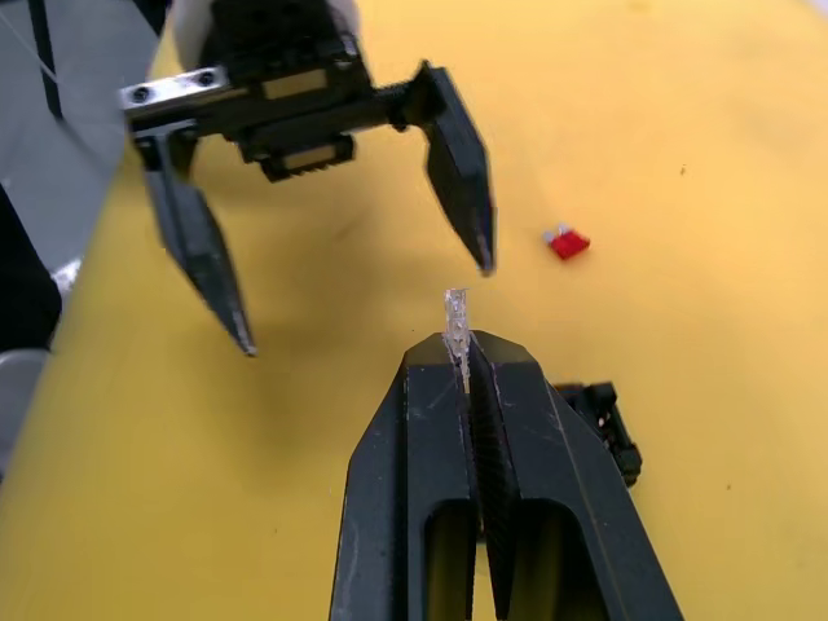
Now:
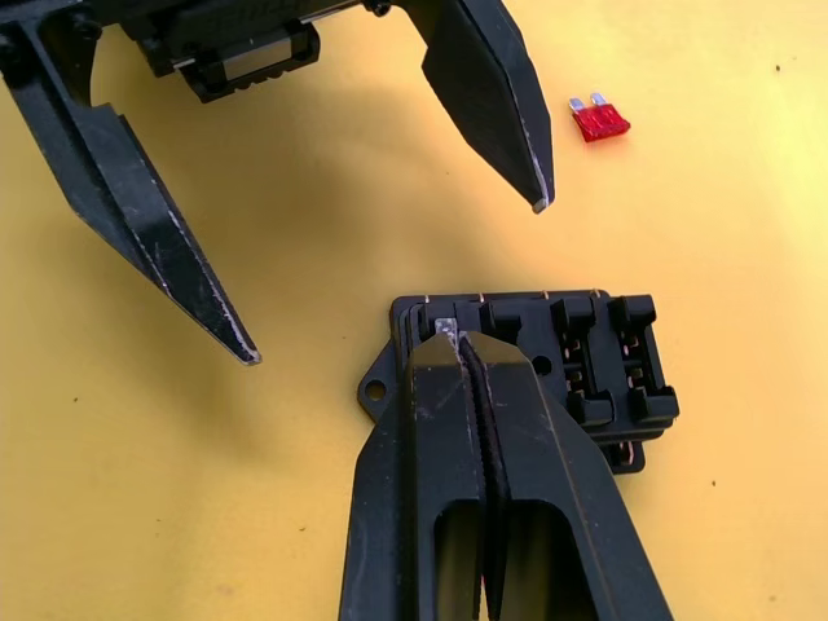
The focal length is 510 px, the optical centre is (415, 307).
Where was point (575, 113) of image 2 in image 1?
[549, 243]
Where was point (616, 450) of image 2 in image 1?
hidden
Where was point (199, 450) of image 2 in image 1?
hidden
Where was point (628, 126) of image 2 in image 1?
[588, 241]
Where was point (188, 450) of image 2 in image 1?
hidden
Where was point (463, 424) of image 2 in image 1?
on the gripper
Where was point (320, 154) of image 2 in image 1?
[380, 319]
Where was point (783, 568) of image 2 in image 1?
[803, 548]
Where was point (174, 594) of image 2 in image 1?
out of view
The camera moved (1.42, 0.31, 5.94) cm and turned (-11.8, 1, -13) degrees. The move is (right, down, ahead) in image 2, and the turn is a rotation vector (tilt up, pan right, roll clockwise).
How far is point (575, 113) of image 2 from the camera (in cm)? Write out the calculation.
Same point in image 1: (549, 243)
Lens distortion: small
With the camera's turn undone = (549, 243) rotated by (11.8, -1, 13) degrees = (569, 166)
Parallax in y = 166 - 113 = 53 px
Pixels from centre = 166 - 307 = -141 px
Depth = (focal length × move down - pixels from centre × move ahead) / parallax = (510 × 0.31 - (-141) × 5.94) / 53 = (158.1 - (-837.54)) / 53 = 995.64 / 53 = 18.8 cm
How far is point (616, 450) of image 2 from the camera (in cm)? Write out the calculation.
Same point in image 1: hidden, so can't triangulate
Estimated depth ≈ 13.9 cm
